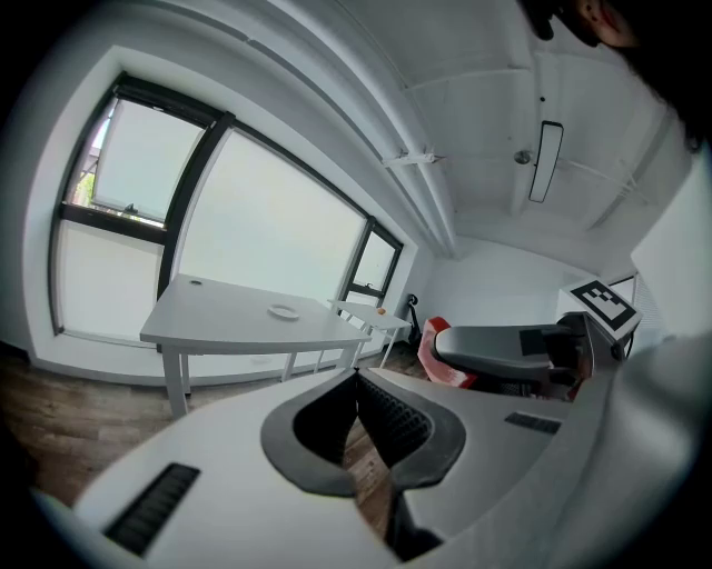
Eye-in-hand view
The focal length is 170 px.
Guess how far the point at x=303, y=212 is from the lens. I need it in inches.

52.9

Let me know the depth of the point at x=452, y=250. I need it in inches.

97.3

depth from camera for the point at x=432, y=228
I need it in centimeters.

197.6

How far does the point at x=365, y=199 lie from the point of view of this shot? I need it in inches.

58.1

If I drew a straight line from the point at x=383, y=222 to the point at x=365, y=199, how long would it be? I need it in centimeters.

50.9

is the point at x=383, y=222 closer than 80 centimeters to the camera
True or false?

False

